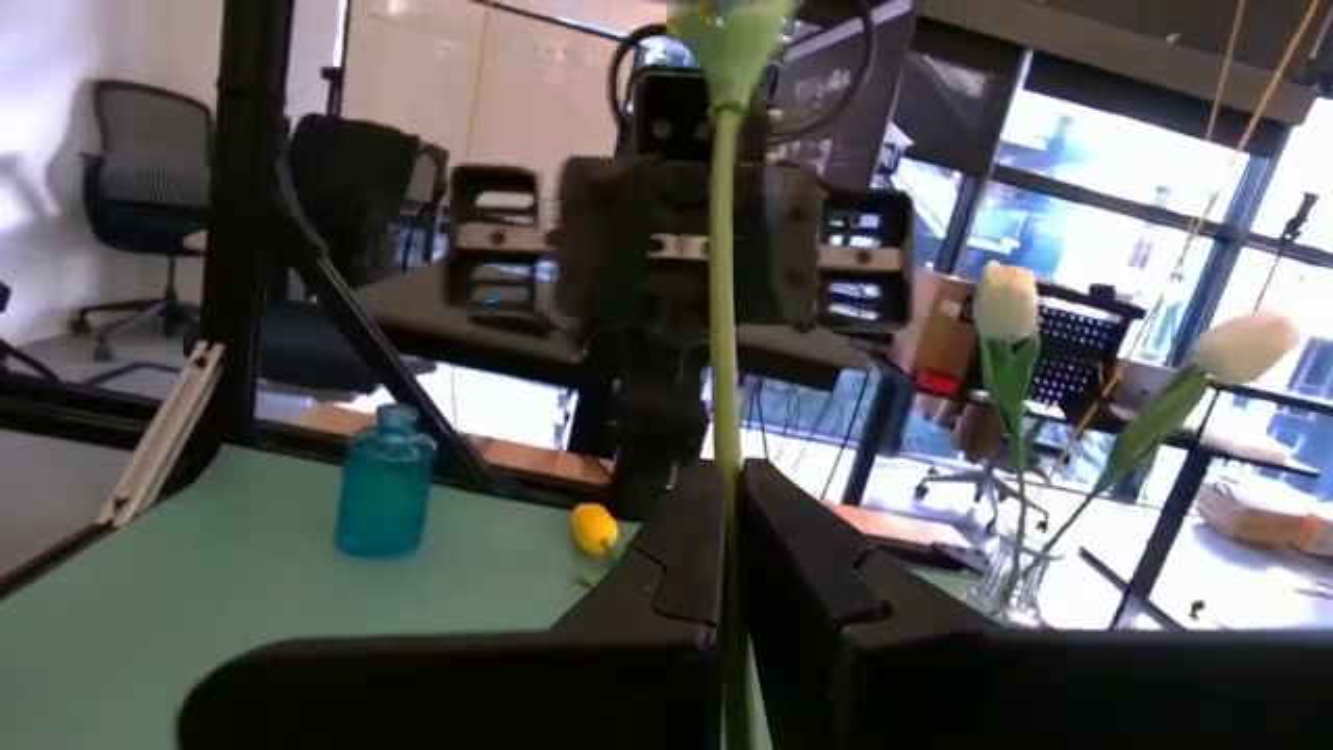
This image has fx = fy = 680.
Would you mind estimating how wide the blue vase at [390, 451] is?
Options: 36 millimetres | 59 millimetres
59 millimetres
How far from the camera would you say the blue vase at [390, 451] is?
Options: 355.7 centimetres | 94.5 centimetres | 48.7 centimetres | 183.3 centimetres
48.7 centimetres
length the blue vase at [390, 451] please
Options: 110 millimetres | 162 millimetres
110 millimetres
